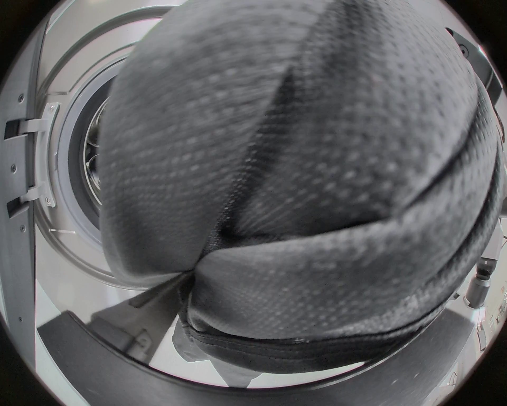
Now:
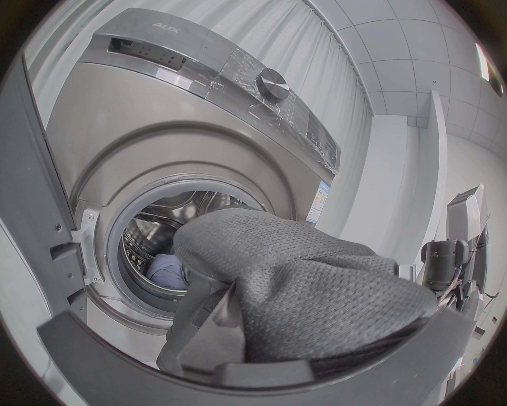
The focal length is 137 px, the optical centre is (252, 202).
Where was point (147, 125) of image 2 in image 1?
out of view
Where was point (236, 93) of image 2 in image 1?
out of view
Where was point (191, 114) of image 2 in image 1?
out of view
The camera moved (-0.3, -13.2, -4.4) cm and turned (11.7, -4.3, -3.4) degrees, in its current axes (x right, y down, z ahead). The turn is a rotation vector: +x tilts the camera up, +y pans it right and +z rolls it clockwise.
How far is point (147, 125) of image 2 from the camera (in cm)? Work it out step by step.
Same point in image 1: out of view, so can't triangulate
Depth ≈ 12.3 cm
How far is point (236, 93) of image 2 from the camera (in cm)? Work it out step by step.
Same point in image 1: out of view, so can't triangulate
Depth ≈ 15.8 cm
